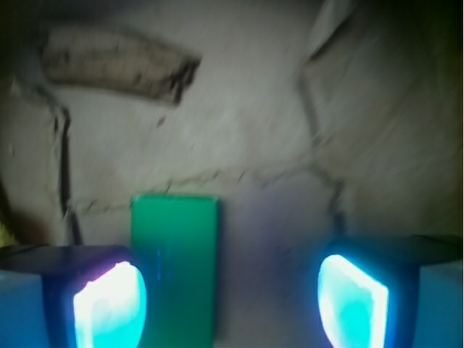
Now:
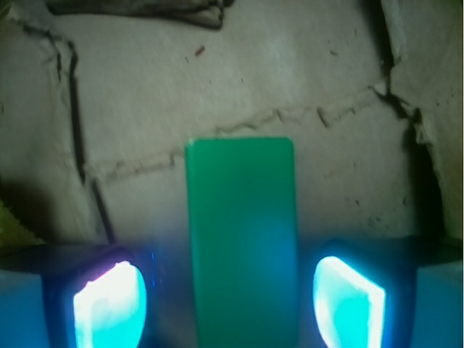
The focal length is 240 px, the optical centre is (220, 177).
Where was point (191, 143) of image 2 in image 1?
[136, 198]
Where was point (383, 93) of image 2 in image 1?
[311, 163]
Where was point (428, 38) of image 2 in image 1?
[363, 113]
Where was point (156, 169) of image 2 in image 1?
[120, 209]
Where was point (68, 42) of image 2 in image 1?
[63, 109]
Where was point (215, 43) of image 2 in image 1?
[174, 115]
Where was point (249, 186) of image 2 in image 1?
[179, 234]
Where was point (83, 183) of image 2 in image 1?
[64, 216]
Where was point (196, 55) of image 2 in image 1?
[158, 124]
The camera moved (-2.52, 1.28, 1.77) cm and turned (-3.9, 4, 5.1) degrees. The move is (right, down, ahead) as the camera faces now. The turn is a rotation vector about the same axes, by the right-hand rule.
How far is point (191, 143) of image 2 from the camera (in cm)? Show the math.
Match in image 1: (136, 198)
Lens distortion: small
Without the rotation = (136, 198) rotated by (3.9, -4, -5.1) degrees = (119, 190)
Shift in x = 119 - 191 = -72 px
Pixels from centre = 119 - 220 = -101 px
Depth = (focal length * move right - pixels from centre * move ahead) / shift = (240 * (-2.52) - (-101) * 1.77) / (-72) = (-604.8 - (-178.77)) / (-72) = -426.03 / (-72) = 5.9 cm
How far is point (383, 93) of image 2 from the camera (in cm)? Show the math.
Match in image 1: (311, 163)
Lens distortion: too large to triangulate
Estimated depth ≈ 7.2 cm
